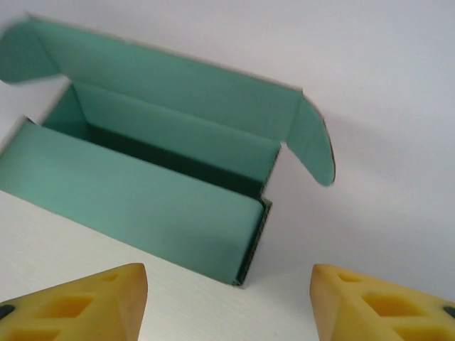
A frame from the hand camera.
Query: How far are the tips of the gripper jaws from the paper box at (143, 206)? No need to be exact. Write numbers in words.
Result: Six centimetres
